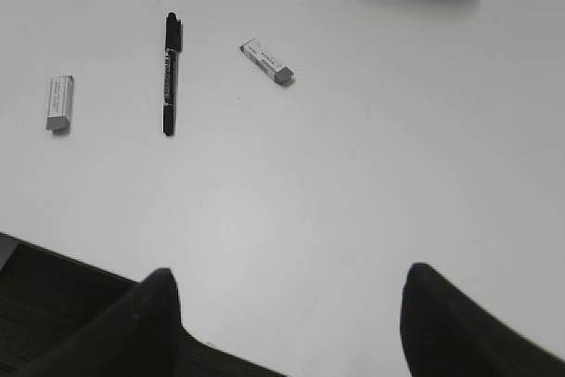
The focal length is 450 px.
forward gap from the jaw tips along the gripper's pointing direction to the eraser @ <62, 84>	0.32 metres
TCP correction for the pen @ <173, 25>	left 0.11 metres, up 0.05 metres
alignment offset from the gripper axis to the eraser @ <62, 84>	left 0.20 metres, up 0.00 metres
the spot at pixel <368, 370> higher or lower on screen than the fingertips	lower
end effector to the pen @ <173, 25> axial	0.38 metres
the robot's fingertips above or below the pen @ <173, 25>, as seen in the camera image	below
